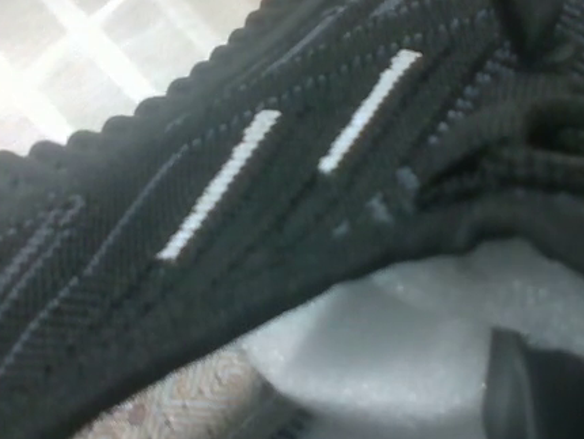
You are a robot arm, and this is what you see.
The distance between the lens and pixel 42,127 is 400 mm.
The distance separating pixel 19,6 and pixel 40,6 is roughly 10 mm.
Relative to the camera, pixel 19,6 sits at a depth of 405 mm.
